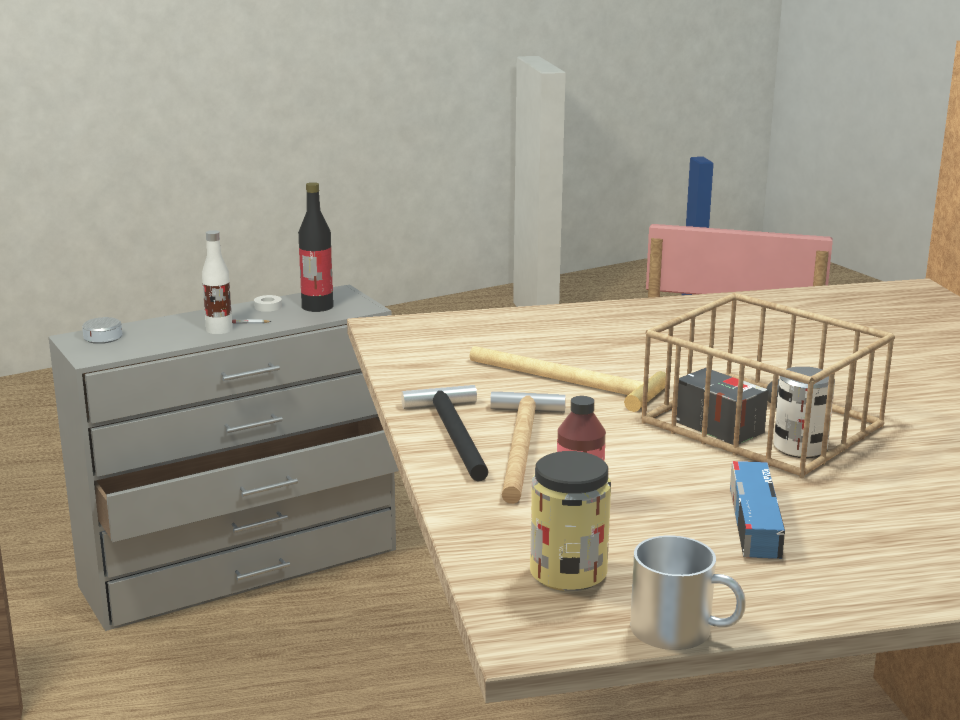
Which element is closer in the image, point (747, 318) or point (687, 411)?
point (687, 411)

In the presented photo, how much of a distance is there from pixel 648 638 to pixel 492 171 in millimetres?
3976

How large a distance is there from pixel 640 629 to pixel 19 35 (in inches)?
136.31

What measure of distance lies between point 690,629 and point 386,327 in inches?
41.41

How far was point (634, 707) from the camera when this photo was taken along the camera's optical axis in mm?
2860

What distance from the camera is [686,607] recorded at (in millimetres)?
1417

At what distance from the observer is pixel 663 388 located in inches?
81.81

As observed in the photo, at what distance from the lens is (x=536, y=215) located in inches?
189.60

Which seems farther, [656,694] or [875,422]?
[656,694]

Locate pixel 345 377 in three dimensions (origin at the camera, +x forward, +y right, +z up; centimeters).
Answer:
(321.9, -31.8, -4.1)

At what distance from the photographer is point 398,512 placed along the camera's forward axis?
366.3 cm

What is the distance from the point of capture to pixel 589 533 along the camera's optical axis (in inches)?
59.62

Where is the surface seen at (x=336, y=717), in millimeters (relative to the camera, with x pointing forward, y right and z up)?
(2823, -298, -742)

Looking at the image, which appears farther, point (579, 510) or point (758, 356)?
point (758, 356)

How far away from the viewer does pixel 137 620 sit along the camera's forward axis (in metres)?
3.154

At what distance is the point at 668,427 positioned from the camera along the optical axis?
1.943 m

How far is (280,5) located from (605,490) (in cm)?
349.3
